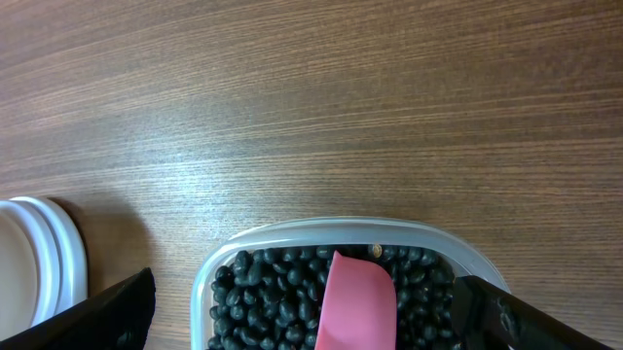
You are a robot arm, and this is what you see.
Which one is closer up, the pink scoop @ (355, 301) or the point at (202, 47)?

The pink scoop @ (355, 301).

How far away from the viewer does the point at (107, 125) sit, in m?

Around 0.307 meters.

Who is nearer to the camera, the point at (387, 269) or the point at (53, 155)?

The point at (387, 269).

